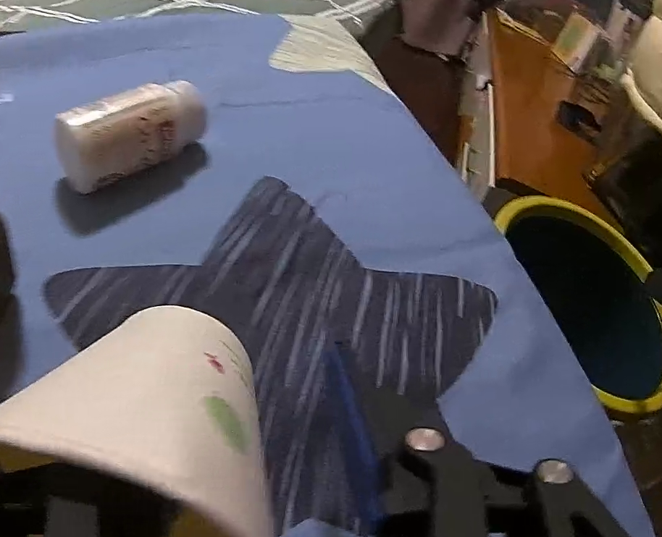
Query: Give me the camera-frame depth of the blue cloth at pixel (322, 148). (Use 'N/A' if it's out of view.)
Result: 29.5 cm
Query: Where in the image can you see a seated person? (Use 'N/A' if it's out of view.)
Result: N/A
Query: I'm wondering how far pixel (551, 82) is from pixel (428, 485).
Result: 143.1 cm
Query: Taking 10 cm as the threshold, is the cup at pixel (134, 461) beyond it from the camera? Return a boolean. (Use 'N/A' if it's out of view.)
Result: False
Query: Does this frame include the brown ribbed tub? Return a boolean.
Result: False
